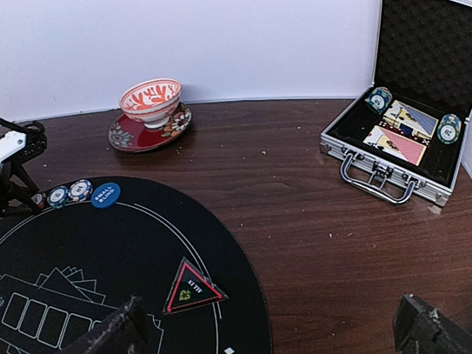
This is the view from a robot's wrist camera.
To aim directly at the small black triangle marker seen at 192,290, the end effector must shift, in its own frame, down.
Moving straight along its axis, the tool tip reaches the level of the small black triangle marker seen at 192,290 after 0.139 metres.
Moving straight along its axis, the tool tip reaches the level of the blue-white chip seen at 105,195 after 0.266 metres.
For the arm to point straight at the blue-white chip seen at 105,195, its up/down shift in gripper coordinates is 0.109 metres down.
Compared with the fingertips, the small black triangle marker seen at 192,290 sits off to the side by 0.081 metres to the left.
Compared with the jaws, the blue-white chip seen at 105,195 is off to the left.
